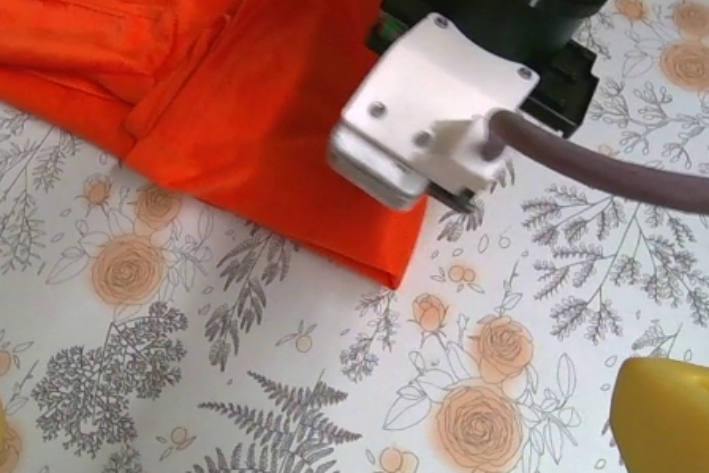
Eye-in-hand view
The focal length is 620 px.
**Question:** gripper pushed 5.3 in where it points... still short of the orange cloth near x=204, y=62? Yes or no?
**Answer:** Yes

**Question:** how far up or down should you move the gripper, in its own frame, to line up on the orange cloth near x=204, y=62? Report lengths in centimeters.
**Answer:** 3.3 cm down

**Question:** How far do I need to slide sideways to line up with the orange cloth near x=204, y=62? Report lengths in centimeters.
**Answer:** 5.6 cm to the left

